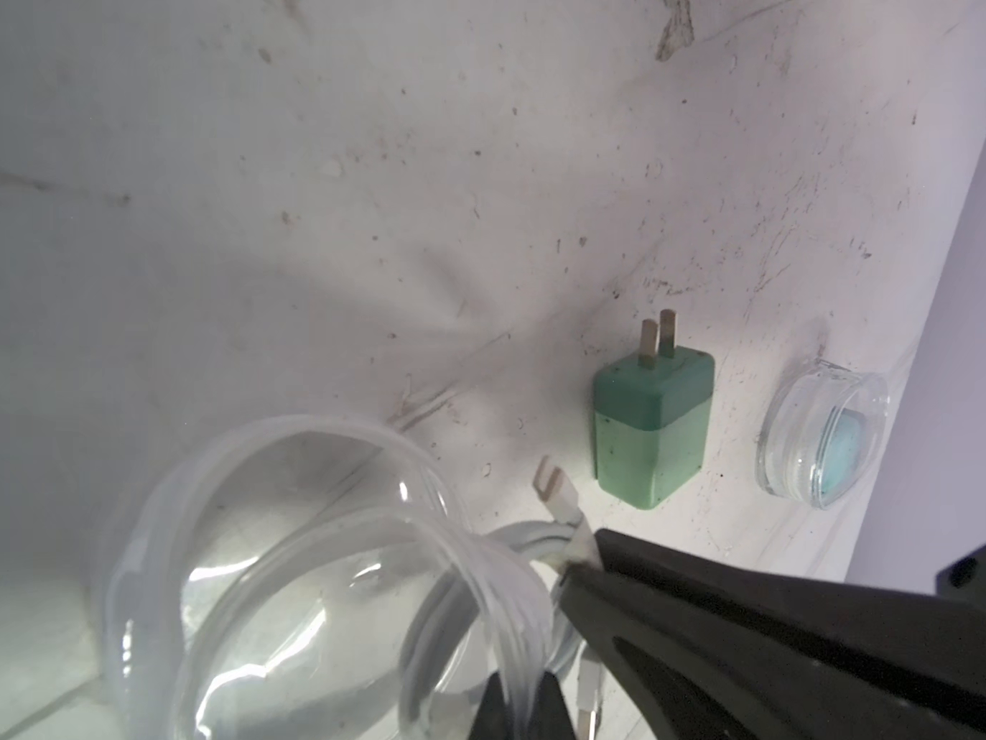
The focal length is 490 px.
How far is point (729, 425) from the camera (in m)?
0.26
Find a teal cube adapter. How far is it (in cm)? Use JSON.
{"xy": [650, 396], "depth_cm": 15.5}
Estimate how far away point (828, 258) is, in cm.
29.6
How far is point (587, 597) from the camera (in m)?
0.11
